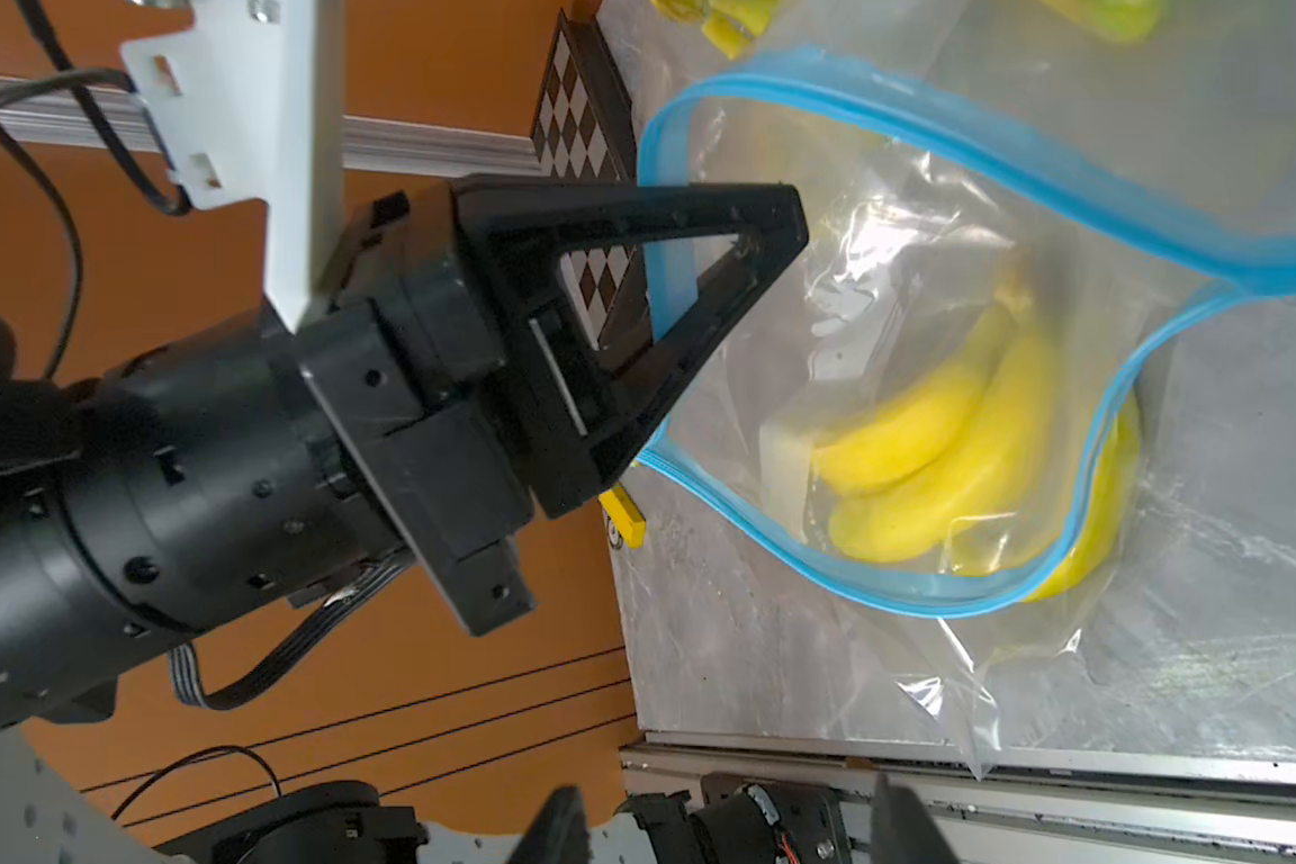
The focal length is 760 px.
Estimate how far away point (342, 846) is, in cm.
35.7
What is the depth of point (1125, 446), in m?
0.335
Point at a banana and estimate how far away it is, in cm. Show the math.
Pixel: (907, 429)
Opposite edges: (831, 486), (1002, 350)
Span in the image = sqrt((1002 - 831)^2 + (486 - 350)^2) = 218 px
True span ≈ 10.2 cm
Distance = focal length * true span / span in the image = 760 * 10.2 / 218 = 35.6 cm
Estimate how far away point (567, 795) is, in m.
0.093
